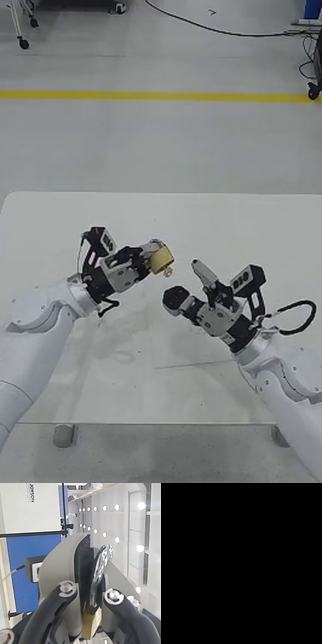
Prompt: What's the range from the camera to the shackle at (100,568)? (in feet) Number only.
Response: 0.4

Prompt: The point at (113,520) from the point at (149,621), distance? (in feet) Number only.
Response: 24.6

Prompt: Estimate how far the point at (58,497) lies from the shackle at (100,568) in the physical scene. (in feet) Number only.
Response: 9.6

